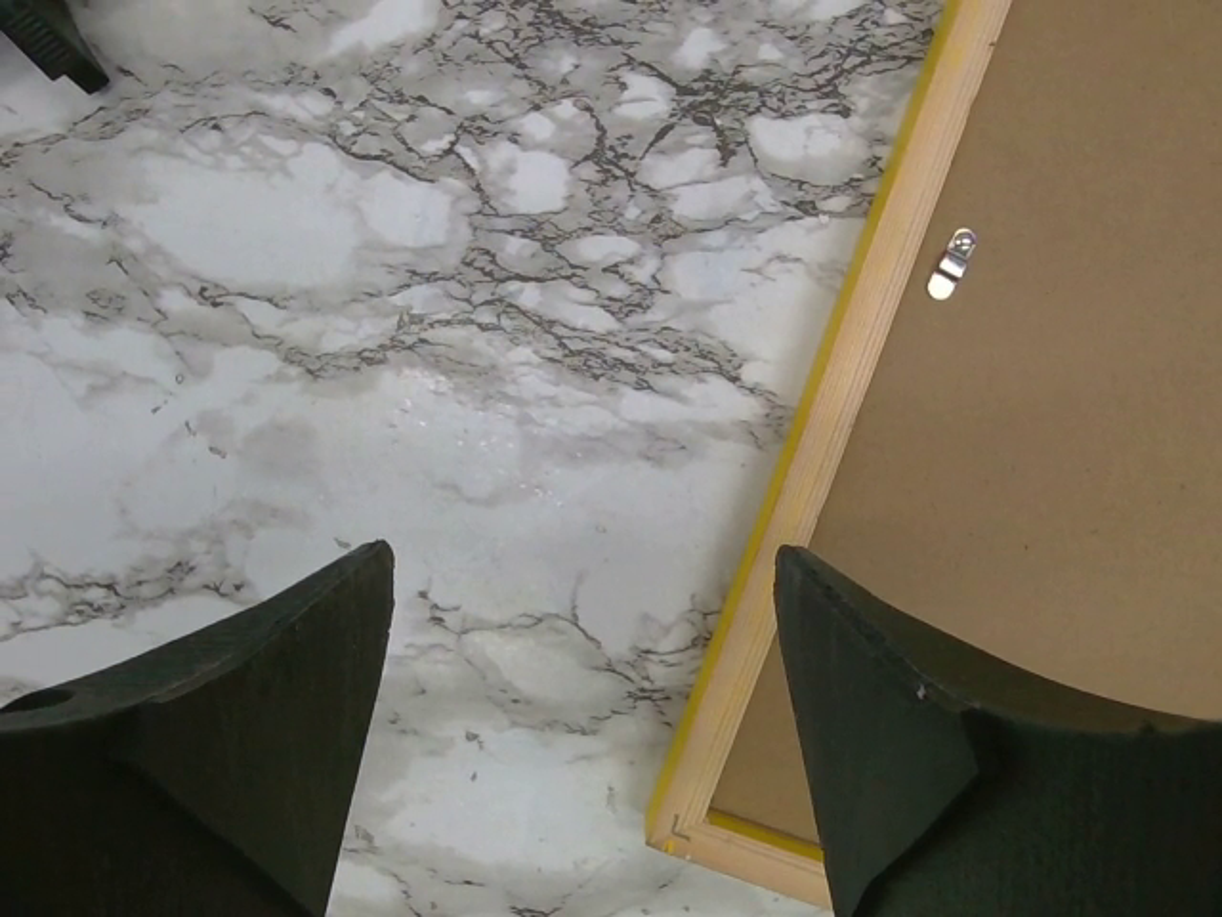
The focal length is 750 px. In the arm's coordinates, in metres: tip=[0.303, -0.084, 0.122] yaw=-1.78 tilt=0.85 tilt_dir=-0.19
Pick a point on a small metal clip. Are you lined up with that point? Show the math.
Small metal clip: pixel (951, 266)
Going straight down, the gripper lands at: (604, 513)
Error right in the image: about 0.112 m
Error up in the image: about 0.080 m
Image right, in the arm's axes = (cos(yaw), sin(yaw)) = (cos(-1.78), sin(-1.78)) = (-0.208, -0.978)
Image up, in the arm's axes = (-sin(yaw), cos(yaw)) = (0.978, -0.208)
Move = error right * image right + error up * image up = 0.112 * (-0.208, -0.978) + 0.080 * (0.978, -0.208) = (0.055, -0.126) m
Goal = tip + move = (0.303, -0.084) + (0.055, -0.126) = (0.358, -0.210) m
Distance to move = sqrt(0.055^2 + (-0.126)^2) = 0.137 m
Lined up (within 0.02 m)? 0.137 >= 0.02, so no
